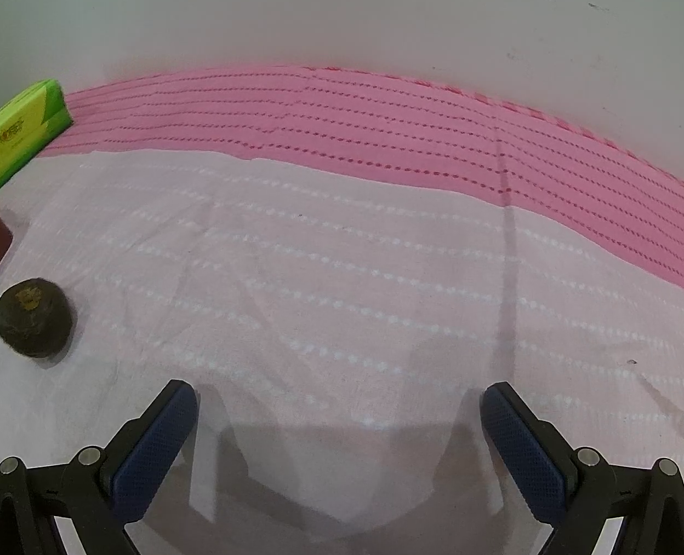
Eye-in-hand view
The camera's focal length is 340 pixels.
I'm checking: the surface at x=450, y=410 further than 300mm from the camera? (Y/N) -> N
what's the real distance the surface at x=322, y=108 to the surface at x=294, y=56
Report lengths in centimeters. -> 10
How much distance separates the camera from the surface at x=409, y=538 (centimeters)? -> 8
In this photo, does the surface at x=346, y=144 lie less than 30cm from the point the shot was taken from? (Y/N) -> Y
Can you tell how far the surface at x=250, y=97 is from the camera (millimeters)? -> 233
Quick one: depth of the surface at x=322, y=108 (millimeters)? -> 218
